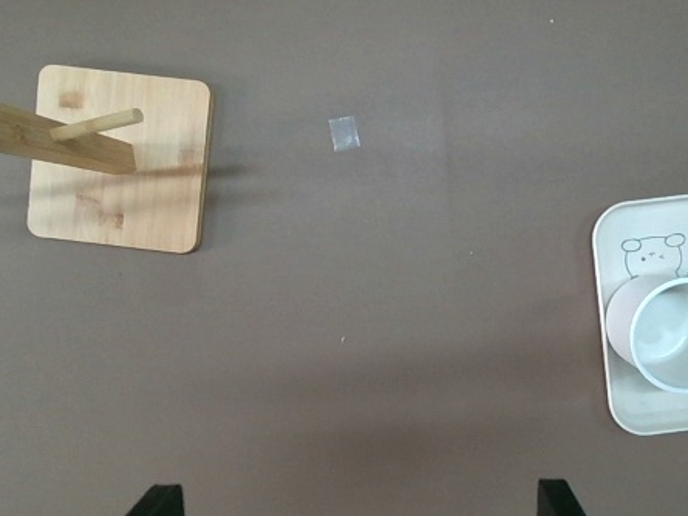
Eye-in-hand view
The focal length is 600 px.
<question>The spot at pixel <464, 326> — depth?</question>
<answer>About 55.6 centimeters</answer>
<question>what is distance between the cup @ <681, 334> and the spot at pixel <122, 473></question>
<answer>About 55.2 centimeters</answer>
<question>How far is the cup @ <681, 334> from me, looking through this camera?</question>
<answer>About 53.3 centimeters</answer>
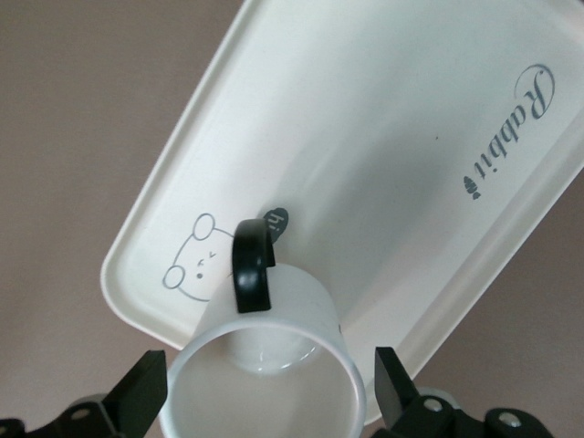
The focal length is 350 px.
<question>The black loop handle @ <251, 269> — depth?</question>
<answer>About 15.7 centimeters</answer>
<question>what is distance between the spot at pixel <5, 124> and the black loop handle @ <251, 269></question>
<answer>About 18.8 centimeters</answer>
<question>How far is the spot at pixel <5, 124> from me, looking through this camera?</question>
<answer>About 21.6 centimeters</answer>
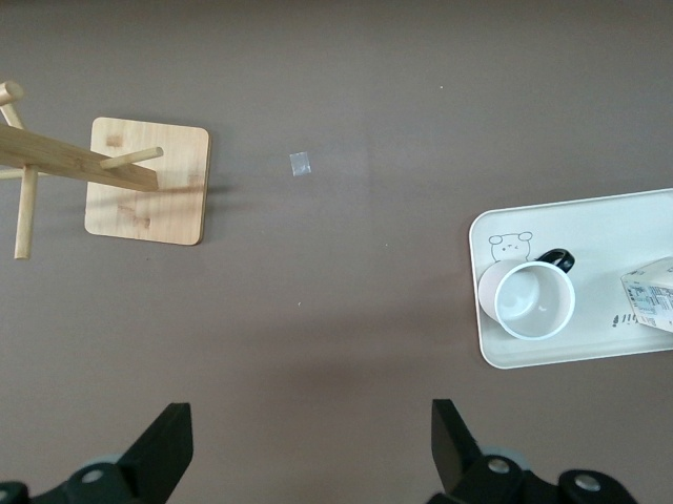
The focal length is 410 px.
<question>The small tape square @ <301, 164> — depth?</question>
<answer>About 55.8 centimeters</answer>
<question>what is distance between the milk @ <652, 302> and the small tape square @ <301, 164></question>
<answer>About 49.1 centimeters</answer>
<question>How far is the spot at pixel <483, 244> from me, looking through this camera?</question>
<answer>About 55.8 centimeters</answer>
